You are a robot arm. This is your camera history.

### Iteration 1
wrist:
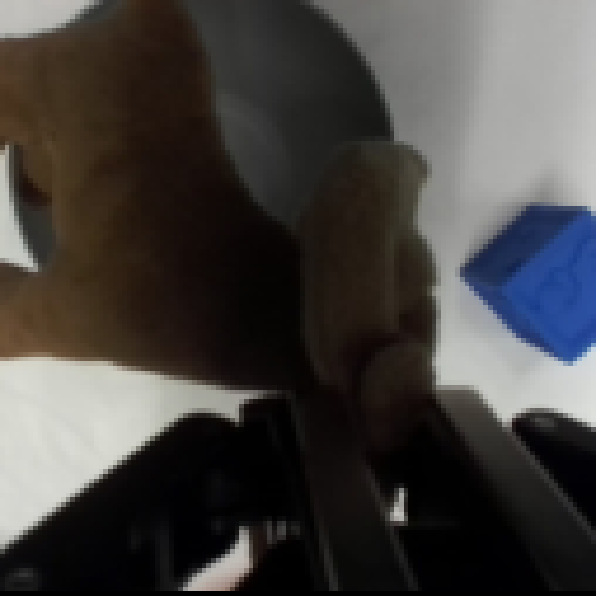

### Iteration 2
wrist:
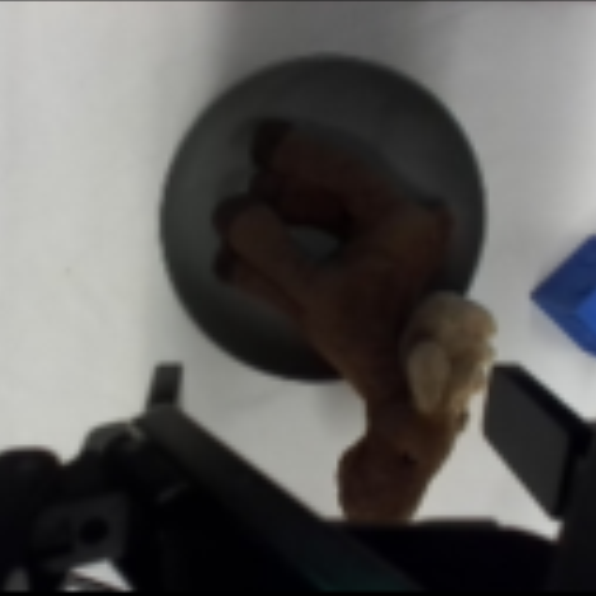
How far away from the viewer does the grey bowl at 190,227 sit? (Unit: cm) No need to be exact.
Roughly 33 cm
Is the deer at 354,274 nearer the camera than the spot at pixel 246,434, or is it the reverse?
The deer at 354,274
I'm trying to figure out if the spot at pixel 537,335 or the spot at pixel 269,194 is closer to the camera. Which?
The spot at pixel 269,194
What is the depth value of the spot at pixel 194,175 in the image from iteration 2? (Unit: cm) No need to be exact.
Roughly 32 cm
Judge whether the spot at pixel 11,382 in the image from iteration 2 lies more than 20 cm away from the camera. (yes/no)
Yes
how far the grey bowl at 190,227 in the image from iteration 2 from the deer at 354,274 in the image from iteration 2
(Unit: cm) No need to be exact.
Roughly 11 cm
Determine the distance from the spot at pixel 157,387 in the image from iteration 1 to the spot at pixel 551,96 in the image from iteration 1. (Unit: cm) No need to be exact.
Roughly 28 cm
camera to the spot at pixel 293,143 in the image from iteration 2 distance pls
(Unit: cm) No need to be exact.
Roughly 30 cm
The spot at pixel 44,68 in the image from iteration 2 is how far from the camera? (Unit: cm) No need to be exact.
Roughly 33 cm
